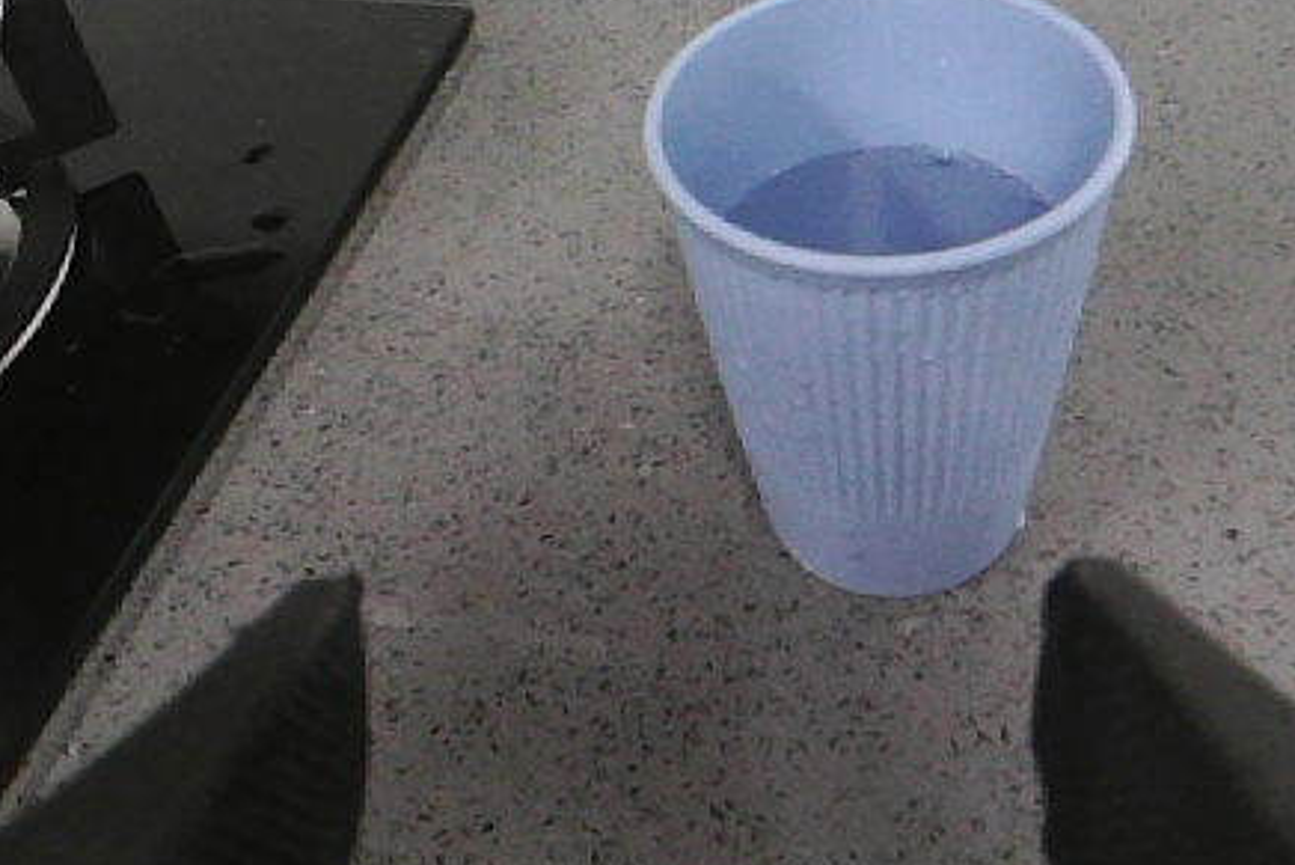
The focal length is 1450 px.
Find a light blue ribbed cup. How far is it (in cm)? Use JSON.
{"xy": [892, 381], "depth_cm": 23.7}
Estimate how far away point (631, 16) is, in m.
0.469
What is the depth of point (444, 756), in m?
0.286
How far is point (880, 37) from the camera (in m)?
0.277
